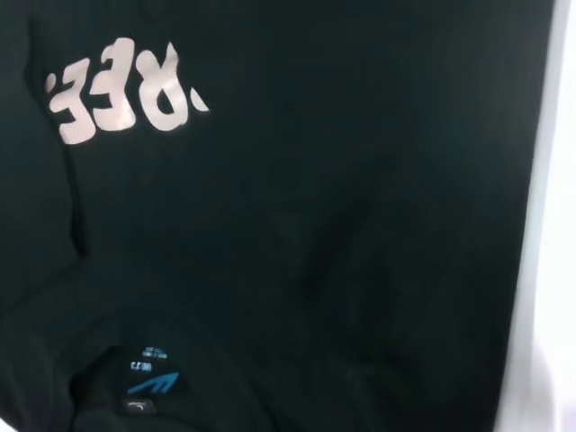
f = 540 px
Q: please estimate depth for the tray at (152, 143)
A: Not visible
Q: Where in the image do you see the shirt, and how far from the camera (in cm)?
A: (450, 261), 22.3 centimeters
